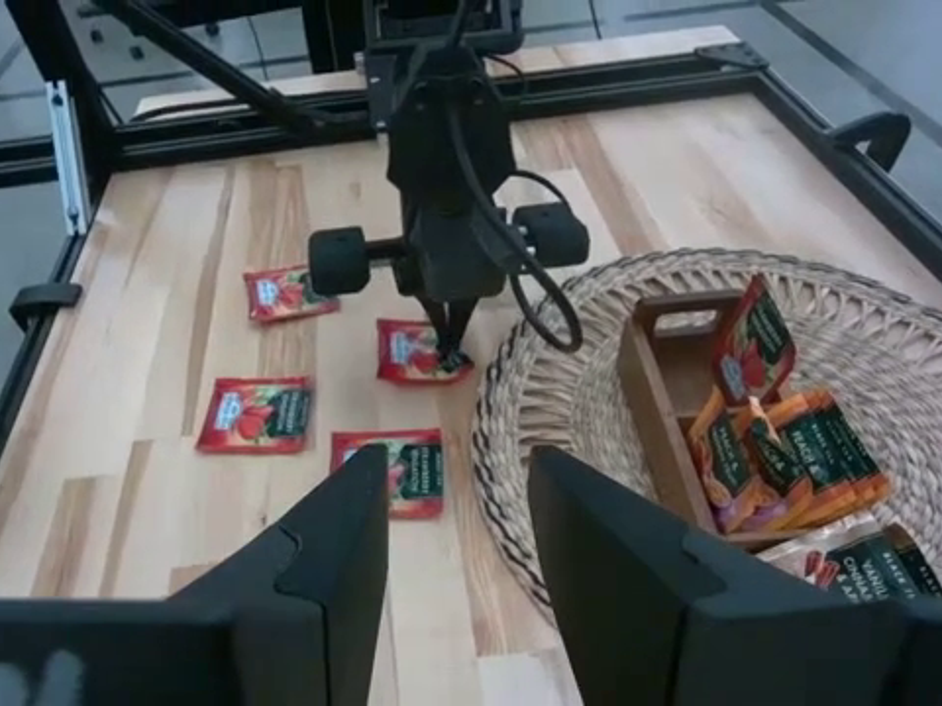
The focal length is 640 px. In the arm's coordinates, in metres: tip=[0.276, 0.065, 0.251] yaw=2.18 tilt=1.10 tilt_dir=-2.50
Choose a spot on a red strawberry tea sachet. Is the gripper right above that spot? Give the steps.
Red strawberry tea sachet: at (260, 408)
Spot straight below the gripper: below the image
Gap right in the image ≈ -0.130 m
Gap up in the image ≈ 0.222 m
Image right, in the arm's axes = (cos(yaw), sin(yaw)) = (cos(2.18), sin(2.18)) = (-0.572, 0.820)
Image up, in the arm's axes = (-sin(yaw), cos(yaw)) = (-0.820, -0.572)
Move = gap right × image right + gap up × image up = -0.130 × (-0.572, 0.820) + 0.222 × (-0.820, -0.572) = (-0.108, -0.234) m
Goal = tip + move = (0.276, 0.065) + (-0.108, -0.234) = (0.168, -0.169) m
Distance to move = √((-0.108)² + (-0.234)²) = 0.258 m
Lined up (within 0.02 m)? 0.258 ≥ 0.02, so no
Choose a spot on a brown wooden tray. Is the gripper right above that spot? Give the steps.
Brown wooden tray: at (664, 353)
Spot straight below the gripper: below the image
Gap right in the image ≈ 0.153 m
Gap up in the image ≈ 0.232 m
Image right, in the arm's axes = (cos(yaw), sin(yaw)) = (cos(2.18), sin(2.18)) = (-0.572, 0.820)
Image up, in the arm's axes = (-sin(yaw), cos(yaw)) = (-0.820, -0.572)
Move = gap right × image right + gap up × image up = 0.153 × (-0.572, 0.820) + 0.232 × (-0.820, -0.572) = (-0.278, -0.007) m
Goal = tip + move = (0.276, 0.065) + (-0.278, -0.007) = (-0.002, 0.058) m
Distance to move = √((-0.278)² + (-0.007)²) = 0.278 m
Lined up (within 0.02 m)? 0.278 ≥ 0.02, so no
